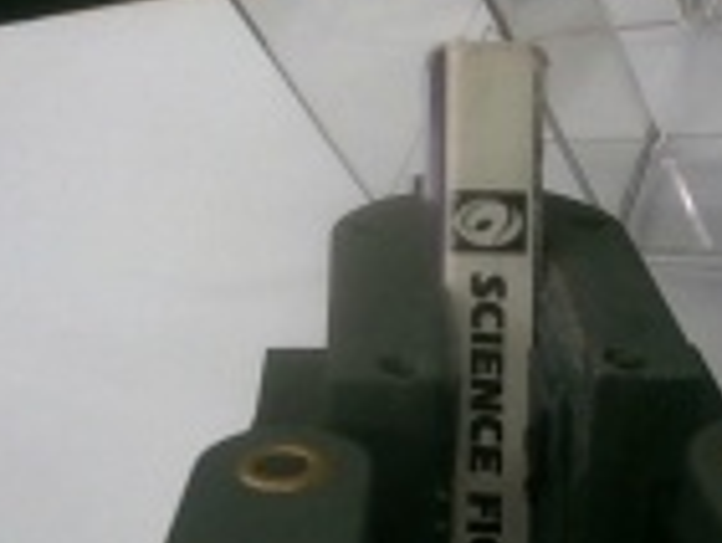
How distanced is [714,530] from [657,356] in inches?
0.57

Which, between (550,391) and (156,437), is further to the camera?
(156,437)

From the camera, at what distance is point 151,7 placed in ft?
1.962

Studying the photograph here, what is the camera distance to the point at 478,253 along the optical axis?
9.0 centimetres

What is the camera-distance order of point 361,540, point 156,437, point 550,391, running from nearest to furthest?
point 361,540
point 550,391
point 156,437

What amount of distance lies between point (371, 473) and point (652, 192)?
294mm

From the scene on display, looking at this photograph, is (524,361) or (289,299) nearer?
(524,361)

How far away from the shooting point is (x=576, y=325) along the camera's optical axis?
83 mm

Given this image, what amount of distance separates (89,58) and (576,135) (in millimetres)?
357

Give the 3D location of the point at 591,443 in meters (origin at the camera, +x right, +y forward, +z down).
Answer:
(0.016, 0.077, 0.012)

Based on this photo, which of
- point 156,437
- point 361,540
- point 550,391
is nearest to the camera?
point 361,540

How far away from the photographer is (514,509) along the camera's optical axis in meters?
0.090

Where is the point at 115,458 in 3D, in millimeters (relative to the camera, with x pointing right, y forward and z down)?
(-87, 399, 66)

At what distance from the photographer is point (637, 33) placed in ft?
1.300

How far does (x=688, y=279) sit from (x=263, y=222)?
17.7cm

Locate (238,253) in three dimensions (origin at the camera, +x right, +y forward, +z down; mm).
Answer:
(-48, 436, -7)

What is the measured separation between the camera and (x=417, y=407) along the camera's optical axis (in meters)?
0.077

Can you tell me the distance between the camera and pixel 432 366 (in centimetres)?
7.8

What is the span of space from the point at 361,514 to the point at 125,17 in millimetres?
574

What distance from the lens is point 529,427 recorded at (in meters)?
0.090

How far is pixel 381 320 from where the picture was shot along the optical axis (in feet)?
0.277

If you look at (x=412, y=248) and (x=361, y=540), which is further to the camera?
(x=412, y=248)

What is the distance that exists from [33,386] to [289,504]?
1.319 feet
